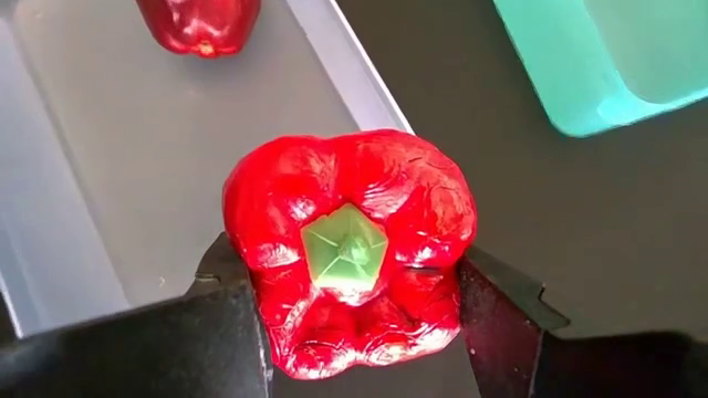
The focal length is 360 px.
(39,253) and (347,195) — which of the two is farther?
(39,253)

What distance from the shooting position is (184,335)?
2.38 inches

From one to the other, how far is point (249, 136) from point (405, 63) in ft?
0.400

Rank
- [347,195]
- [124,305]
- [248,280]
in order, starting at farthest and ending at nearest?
1. [124,305]
2. [347,195]
3. [248,280]

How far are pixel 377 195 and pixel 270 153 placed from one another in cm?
3.1

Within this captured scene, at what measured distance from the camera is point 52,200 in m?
0.235

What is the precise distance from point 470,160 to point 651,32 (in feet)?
0.535

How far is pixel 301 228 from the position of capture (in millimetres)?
96

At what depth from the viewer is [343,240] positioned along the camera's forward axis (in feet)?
0.308

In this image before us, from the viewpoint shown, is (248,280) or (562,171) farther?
(562,171)

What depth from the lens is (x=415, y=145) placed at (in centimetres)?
10.3

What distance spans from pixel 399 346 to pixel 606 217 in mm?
213

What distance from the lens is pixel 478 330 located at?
0.090 m

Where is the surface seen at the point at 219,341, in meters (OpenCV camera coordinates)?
(-0.026, 0.027, 0.068)

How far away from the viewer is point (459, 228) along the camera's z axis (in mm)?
98

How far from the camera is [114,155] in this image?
241mm

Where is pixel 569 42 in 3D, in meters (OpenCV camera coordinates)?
(0.119, -0.088, 0.198)

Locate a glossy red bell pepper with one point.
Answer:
[352, 249]
